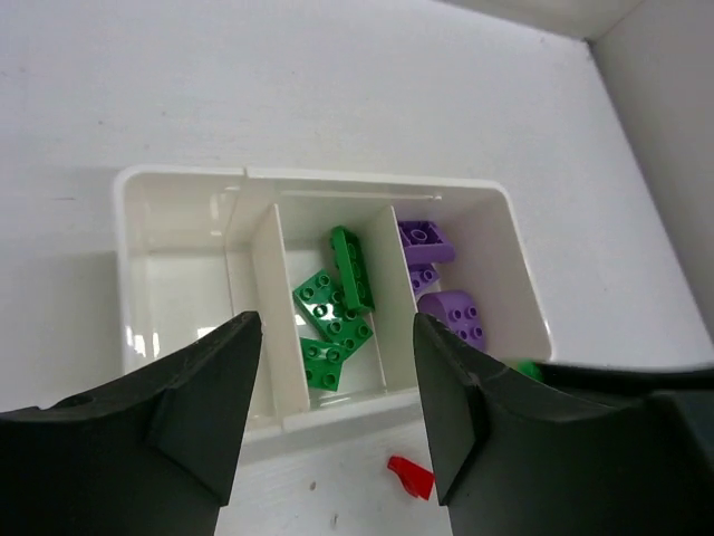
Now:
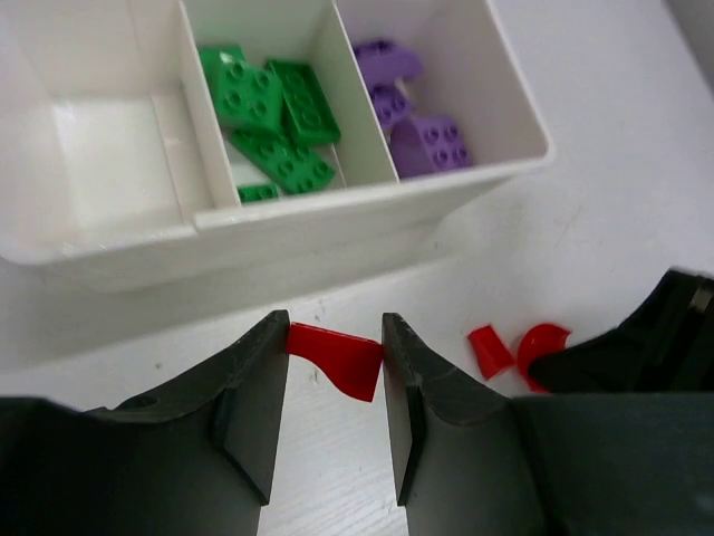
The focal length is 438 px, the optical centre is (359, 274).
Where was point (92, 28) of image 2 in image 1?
[202, 213]
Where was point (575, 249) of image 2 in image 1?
hidden
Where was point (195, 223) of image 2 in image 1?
[284, 421]
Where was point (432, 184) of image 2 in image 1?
hidden
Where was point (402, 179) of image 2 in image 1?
hidden
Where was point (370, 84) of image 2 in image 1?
[410, 262]
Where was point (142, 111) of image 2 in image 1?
[218, 263]
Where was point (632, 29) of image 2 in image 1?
[617, 205]
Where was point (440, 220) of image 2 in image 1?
hidden
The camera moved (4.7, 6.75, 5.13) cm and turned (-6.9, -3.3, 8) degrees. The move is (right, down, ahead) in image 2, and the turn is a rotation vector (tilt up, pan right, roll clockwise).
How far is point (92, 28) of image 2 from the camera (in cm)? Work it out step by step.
Match in image 1: (202, 213)
Lens distortion: small
Without the rotation = (202, 213) rotated by (6.9, 3.3, -8) degrees = (216, 181)
Shift in y = 181 - 28 = 153 px
Pixels from centre = 181 - 274 = -93 px
Depth = (focal length * move down - pixels from centre * move ahead) / shift = (438 * 6.75 - (-93) * 5.13) / 153 = (2956.5 - (-477.09)) / 153 = 3433.59 / 153 = 22.4 cm
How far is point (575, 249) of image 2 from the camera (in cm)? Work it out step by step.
Match in image 1: hidden, so can't triangulate
Estimated depth ~ 36.3 cm
